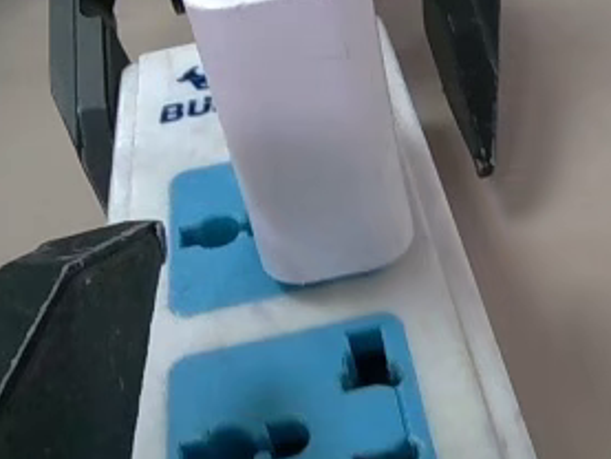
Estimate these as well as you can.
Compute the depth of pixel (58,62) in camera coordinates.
19.9 centimetres.
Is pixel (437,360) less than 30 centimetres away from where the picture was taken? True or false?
True.
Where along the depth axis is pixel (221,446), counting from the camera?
12.3 centimetres.
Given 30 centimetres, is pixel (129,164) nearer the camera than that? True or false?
True.
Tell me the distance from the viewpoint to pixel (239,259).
14.6 centimetres.
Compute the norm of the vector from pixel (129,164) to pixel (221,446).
6.7 centimetres.
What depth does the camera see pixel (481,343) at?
12.8 centimetres.
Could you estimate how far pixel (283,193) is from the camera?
12.9 centimetres.
